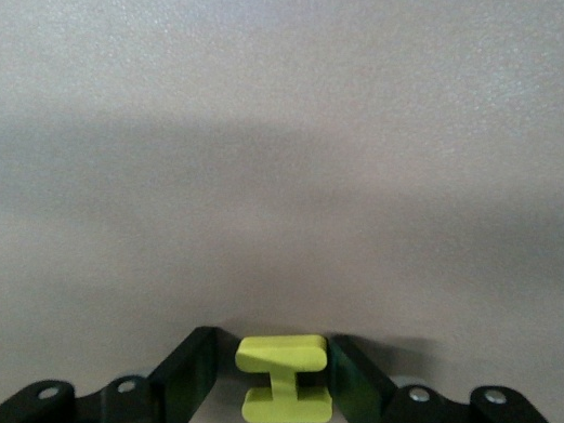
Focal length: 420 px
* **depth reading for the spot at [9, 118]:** 14.3 centimetres
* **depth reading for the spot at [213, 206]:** 14.0 centimetres
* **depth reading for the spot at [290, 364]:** 13.7 centimetres
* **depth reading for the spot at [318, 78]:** 12.6 centimetres
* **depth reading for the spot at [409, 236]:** 13.3 centimetres
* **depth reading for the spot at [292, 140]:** 13.1 centimetres
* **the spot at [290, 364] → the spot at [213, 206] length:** 5.7 centimetres
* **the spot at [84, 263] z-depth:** 15.1 centimetres
